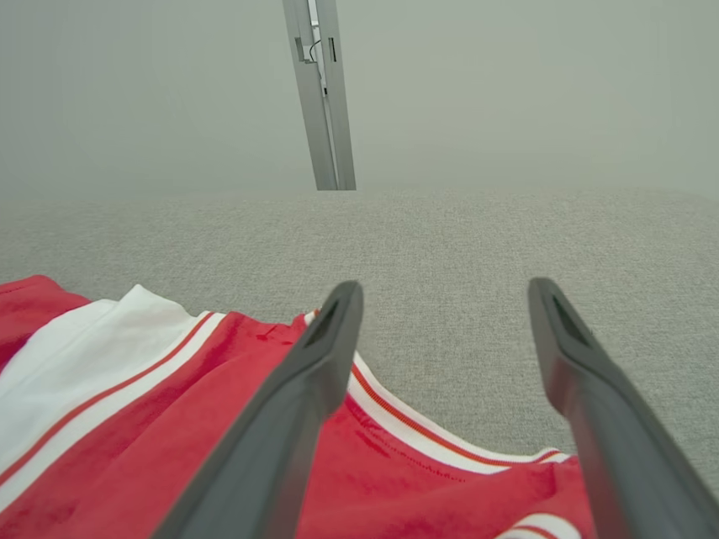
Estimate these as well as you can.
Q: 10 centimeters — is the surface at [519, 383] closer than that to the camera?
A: No
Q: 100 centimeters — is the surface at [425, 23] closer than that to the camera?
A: Yes
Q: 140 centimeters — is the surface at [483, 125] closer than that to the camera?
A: Yes
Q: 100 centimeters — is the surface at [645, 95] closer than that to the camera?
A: Yes
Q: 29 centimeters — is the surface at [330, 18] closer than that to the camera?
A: No
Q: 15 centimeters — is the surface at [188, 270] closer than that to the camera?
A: No
